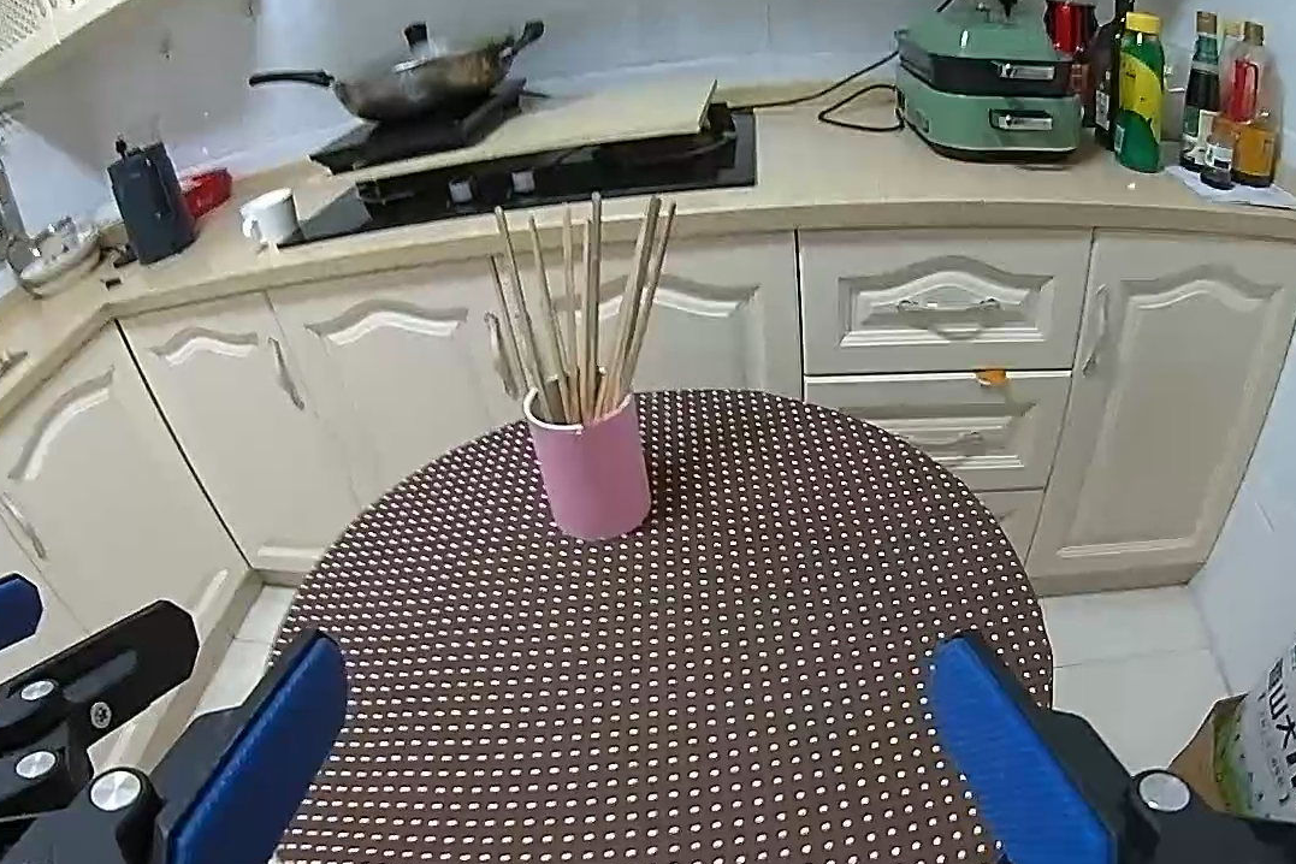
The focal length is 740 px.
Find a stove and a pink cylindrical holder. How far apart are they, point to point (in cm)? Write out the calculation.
Stove: pixel (715, 159), depth: about 102.7 cm
Pink cylindrical holder: pixel (595, 485), depth: about 53.4 cm
Gap in the image plane: about 45.7 cm
Depth gap = 102.7 - 53.4 = 49.3 cm
Distance = sqrt(gap in the image plane^2 + depth gap^2) = sqrt(45.7^2 + 49.3^2) = 67.2 cm
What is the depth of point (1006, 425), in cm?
99.8
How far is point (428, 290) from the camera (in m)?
1.003
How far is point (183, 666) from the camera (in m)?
0.131
